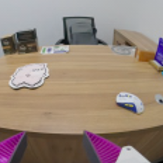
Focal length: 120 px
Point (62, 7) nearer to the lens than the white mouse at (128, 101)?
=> nope
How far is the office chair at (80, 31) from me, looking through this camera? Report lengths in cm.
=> 141.8 centimeters
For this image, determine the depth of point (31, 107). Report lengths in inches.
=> 16.1 inches
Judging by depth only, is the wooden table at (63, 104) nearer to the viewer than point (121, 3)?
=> yep
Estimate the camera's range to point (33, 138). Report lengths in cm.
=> 36.2 centimeters
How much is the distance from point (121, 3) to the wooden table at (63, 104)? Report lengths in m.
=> 1.894 meters
